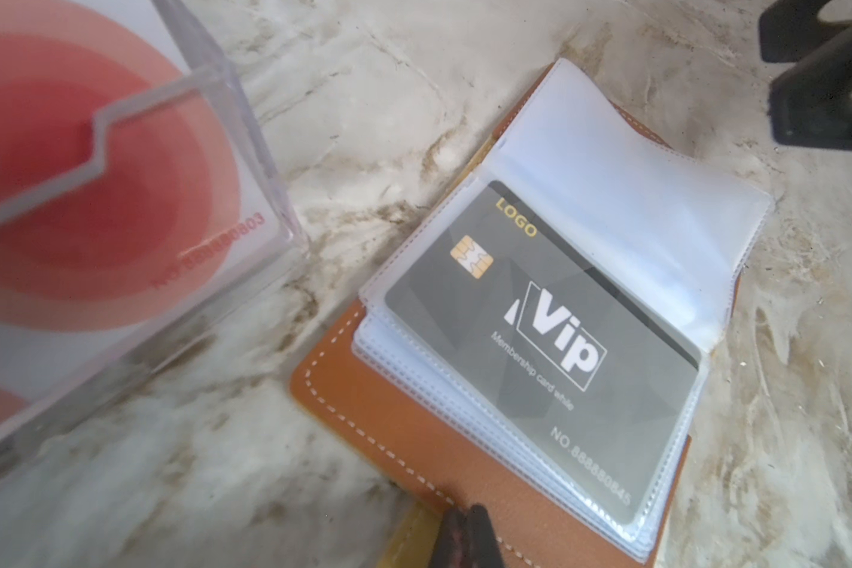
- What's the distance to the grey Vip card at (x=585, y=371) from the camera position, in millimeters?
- The depth is 114 millimeters.
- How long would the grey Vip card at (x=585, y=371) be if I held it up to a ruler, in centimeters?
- About 8.5 centimeters, I think.
